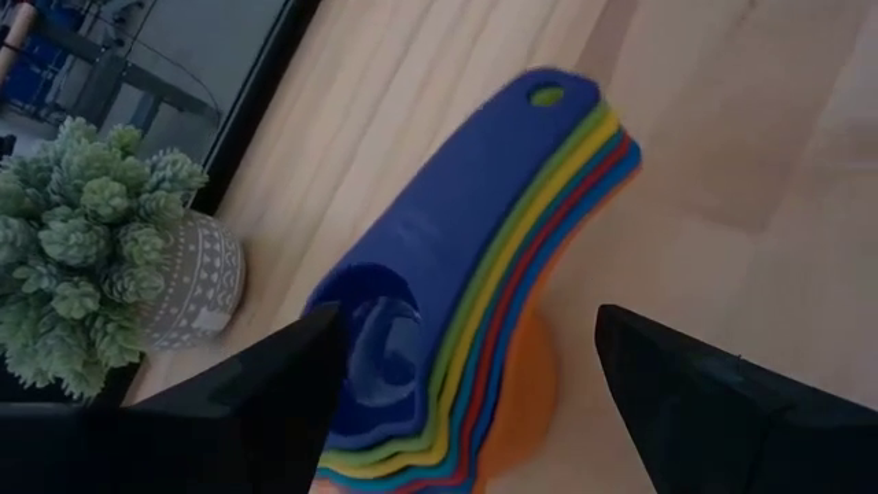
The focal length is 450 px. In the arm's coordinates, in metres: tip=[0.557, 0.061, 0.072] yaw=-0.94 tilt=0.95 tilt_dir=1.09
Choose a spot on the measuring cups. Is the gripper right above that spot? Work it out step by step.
Measuring cups: pixel (453, 302)
Where the gripper would land: (498, 337)
Error right in the picture ≈ -0.007 m
Error up in the picture ≈ 0.008 m
Picture right, in the arm's axes = (cos(yaw), sin(yaw)) = (cos(-0.94), sin(-0.94)) = (0.590, -0.808)
Picture up, in the arm's axes = (-sin(yaw), cos(yaw)) = (0.808, 0.590)
Move = error right * picture right + error up * picture up = -0.007 * (0.590, -0.808) + 0.008 * (0.808, 0.590) = (0.002, 0.010) m
New position = tip + move = (0.557, 0.061) + (0.002, 0.010) = (0.559, 0.071) m
Length of the move = sqrt(0.002^2 + 0.010^2) = 0.010 m
Lined up (within 0.02 m)? 0.010 < 0.02, so yes
